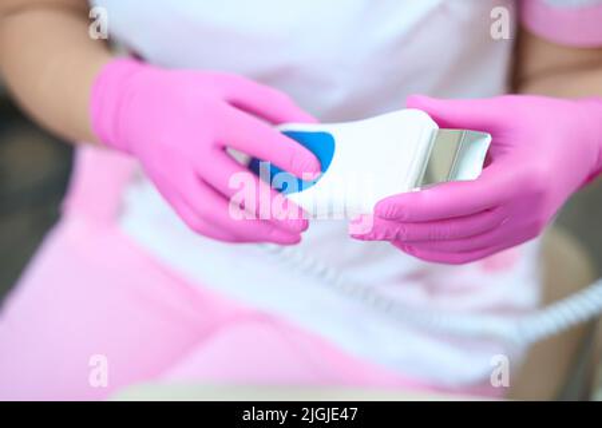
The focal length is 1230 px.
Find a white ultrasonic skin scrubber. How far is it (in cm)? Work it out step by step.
Location: (377, 162)
Edges: (265, 178), (490, 141)
Size in the image = sqrt((490 - 265)^2 + (178 - 141)^2) = 228 px
Physical size: about 14.0 cm
Depth = focal length * physical size / size in the image = 1230 * 14.0 / 228 = 75.5 cm
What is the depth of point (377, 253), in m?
1.00
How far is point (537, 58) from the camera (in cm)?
94.0
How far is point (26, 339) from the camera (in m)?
1.03
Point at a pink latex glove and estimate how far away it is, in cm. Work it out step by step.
Location: (201, 139)
Edges: (99, 75), (305, 220)
Size in the image = sqrt((305 - 99)^2 + (220 - 75)^2) = 252 px
Physical size: about 17.6 cm
Depth = focal length * physical size / size in the image = 1230 * 17.6 / 252 = 85.9 cm
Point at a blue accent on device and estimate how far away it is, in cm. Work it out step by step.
Location: (312, 145)
Edges: (269, 182), (332, 137)
Size in the image = sqrt((332 - 269)^2 + (182 - 137)^2) = 77 px
Physical size: about 5.0 cm
Depth = focal length * physical size / size in the image = 1230 * 5.0 / 77 = 79.9 cm
